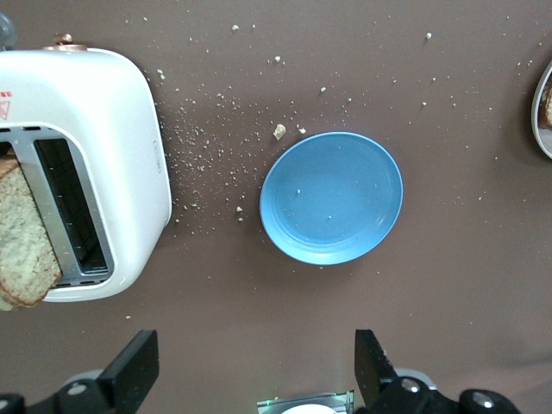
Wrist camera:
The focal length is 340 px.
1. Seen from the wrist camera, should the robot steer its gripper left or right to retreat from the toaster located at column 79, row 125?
right
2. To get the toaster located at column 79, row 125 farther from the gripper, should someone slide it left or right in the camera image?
left
